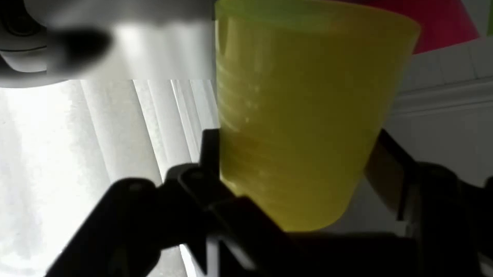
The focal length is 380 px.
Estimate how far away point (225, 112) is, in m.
0.139
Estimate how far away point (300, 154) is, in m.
0.127
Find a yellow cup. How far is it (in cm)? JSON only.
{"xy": [304, 95], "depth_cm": 11.5}
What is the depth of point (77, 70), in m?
0.295
